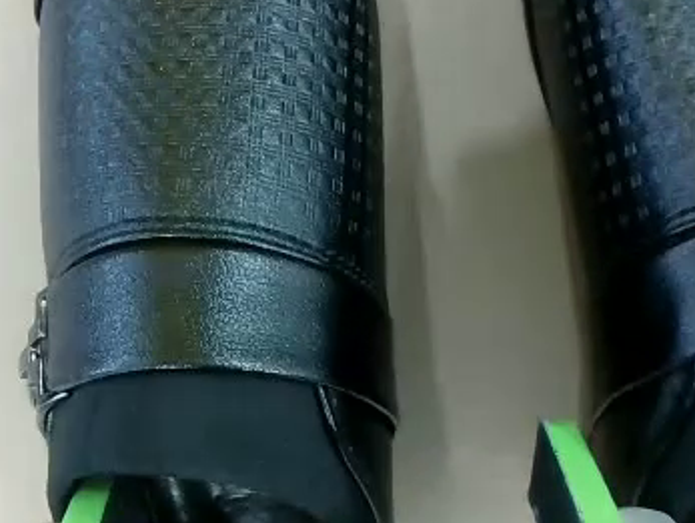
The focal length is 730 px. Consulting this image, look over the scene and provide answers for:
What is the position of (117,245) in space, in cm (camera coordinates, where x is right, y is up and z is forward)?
(-4.0, 0.3, 12.2)

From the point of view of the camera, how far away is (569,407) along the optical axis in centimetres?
21.2

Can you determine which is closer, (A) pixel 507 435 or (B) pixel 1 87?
(B) pixel 1 87

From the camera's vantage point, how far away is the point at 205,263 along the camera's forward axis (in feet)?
0.393

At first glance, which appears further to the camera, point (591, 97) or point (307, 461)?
point (591, 97)

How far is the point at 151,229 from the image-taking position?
12.2 centimetres

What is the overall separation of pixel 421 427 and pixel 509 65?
0.109 metres

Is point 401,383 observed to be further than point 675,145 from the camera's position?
Yes

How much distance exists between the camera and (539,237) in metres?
0.197

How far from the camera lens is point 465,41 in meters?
0.182

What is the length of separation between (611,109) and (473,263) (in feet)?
0.235

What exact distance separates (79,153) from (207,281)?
0.125 feet

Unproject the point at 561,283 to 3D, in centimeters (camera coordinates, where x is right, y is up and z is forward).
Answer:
(6.1, -0.6, 20.0)

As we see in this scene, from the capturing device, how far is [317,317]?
0.407ft

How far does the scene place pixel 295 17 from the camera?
133 mm

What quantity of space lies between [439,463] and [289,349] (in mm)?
119

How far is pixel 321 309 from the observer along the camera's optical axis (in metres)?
0.125

